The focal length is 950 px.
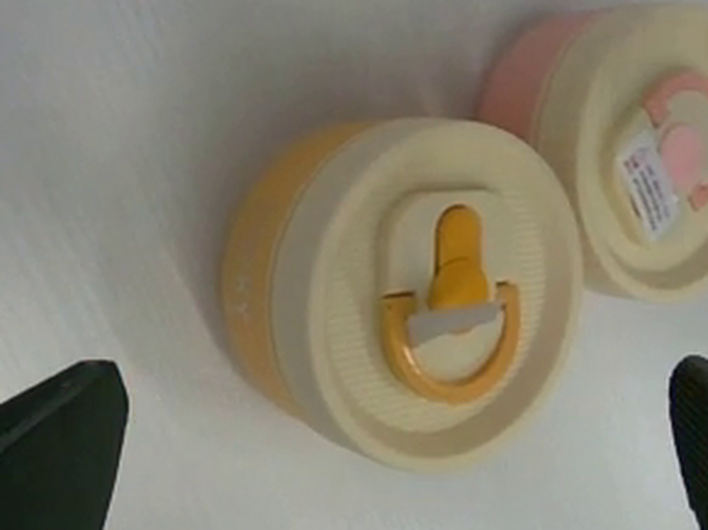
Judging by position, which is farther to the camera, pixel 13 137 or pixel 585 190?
pixel 585 190

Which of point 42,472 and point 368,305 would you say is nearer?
point 42,472

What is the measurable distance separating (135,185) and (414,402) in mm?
114

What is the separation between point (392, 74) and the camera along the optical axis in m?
0.358

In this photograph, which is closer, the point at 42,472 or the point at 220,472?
the point at 42,472

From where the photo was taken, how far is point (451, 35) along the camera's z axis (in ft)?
1.217

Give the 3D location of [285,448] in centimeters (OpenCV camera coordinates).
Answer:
(-2.5, 6.8, 35.4)

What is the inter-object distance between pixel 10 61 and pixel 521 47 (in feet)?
0.634

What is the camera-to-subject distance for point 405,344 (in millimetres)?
297

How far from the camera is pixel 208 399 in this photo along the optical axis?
0.333 m

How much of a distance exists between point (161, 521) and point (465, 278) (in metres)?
0.135

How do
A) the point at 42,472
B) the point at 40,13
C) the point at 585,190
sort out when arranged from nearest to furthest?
the point at 42,472 → the point at 40,13 → the point at 585,190

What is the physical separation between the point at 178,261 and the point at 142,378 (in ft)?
0.133

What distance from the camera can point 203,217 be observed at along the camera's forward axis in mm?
323

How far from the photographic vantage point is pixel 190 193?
319mm

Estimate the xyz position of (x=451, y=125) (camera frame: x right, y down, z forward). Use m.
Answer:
(0.031, -0.044, 0.298)

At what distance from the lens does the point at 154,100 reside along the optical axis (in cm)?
30.8

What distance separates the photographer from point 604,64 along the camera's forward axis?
333mm

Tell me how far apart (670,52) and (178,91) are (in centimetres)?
18.5

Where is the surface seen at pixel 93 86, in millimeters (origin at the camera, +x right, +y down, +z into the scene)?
(-80, -55, 296)

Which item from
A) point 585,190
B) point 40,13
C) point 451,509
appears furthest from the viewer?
point 451,509

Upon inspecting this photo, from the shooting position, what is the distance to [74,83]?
0.292 m

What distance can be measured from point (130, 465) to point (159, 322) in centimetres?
4.9
